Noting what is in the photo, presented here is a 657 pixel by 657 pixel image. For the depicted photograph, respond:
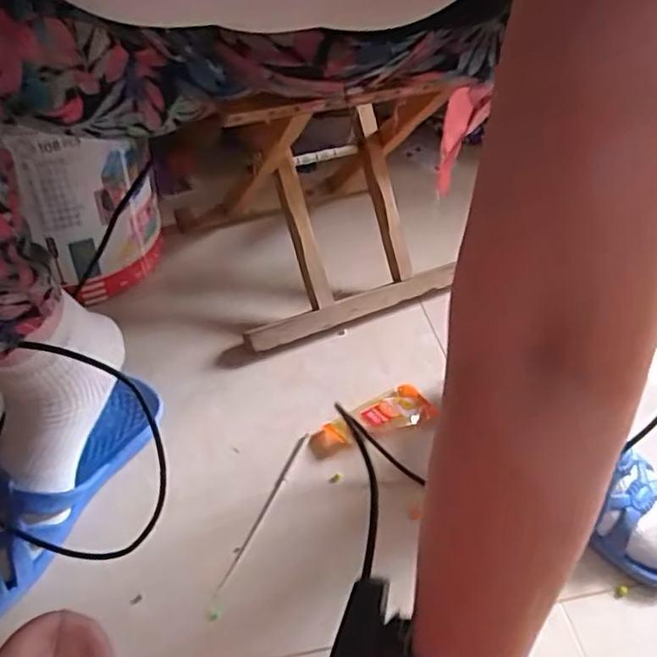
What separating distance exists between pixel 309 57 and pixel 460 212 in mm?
609

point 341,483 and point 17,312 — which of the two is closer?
point 17,312

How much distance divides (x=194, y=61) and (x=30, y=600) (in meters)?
0.41

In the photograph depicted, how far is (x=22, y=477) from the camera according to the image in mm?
490

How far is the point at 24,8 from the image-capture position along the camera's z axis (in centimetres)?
28.4

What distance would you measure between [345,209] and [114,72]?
592mm

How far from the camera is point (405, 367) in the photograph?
705mm

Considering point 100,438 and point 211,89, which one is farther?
point 100,438

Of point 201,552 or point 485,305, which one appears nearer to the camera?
point 485,305

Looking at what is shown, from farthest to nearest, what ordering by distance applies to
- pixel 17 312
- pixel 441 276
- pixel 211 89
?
pixel 441 276 → pixel 211 89 → pixel 17 312

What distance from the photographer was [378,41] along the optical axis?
38.8cm

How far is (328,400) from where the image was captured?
65.0 cm

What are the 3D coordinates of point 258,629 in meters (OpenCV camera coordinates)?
(-0.054, 0.233, 0.487)

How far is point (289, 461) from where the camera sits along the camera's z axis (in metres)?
0.60

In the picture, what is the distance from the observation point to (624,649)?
0.49m

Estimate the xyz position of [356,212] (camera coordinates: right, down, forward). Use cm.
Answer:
(4.1, -17.2, 93.2)

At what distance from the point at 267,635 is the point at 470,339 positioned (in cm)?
33.0

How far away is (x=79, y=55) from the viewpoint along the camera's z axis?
333mm

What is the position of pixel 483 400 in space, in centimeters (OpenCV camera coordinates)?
(6.9, 3.2, 27.9)

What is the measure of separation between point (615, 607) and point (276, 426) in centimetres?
33.4

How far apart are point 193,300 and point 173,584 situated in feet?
1.21

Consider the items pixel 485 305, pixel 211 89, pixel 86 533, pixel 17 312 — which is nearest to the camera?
pixel 485 305

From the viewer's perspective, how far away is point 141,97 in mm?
398
